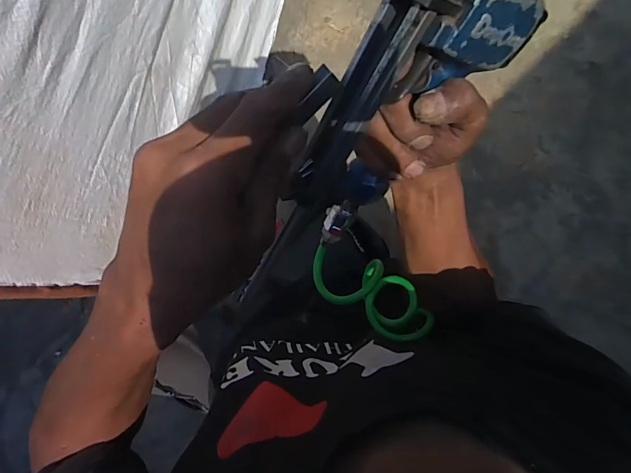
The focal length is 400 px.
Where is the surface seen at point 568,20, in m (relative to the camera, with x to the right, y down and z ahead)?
(0.553, -0.472, 0.874)

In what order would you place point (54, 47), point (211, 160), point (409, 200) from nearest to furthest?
1. point (211, 160)
2. point (409, 200)
3. point (54, 47)

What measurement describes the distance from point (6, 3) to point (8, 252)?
0.785 ft

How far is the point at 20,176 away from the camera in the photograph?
405mm

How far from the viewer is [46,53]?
397 millimetres

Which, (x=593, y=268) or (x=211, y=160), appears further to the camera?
(x=593, y=268)

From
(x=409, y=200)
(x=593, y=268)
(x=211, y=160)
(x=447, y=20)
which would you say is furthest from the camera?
(x=593, y=268)

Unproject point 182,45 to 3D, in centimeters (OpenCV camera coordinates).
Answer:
(-20.7, -29.6, 61.1)

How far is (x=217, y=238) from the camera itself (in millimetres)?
186

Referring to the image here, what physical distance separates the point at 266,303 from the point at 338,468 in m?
0.385

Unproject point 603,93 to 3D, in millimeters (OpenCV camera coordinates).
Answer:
(629, -313, 875)

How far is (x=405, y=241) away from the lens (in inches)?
15.64

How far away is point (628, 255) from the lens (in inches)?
33.86

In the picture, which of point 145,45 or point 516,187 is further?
point 516,187

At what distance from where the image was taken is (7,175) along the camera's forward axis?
390 mm

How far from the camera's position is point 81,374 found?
0.827 ft

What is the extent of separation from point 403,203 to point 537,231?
0.631 m

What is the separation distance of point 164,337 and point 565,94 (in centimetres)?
97.5

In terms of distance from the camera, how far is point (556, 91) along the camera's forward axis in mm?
869

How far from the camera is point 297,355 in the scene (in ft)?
1.480

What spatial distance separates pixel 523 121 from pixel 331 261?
0.573 meters

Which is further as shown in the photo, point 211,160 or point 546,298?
point 546,298

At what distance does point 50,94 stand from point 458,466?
495 mm
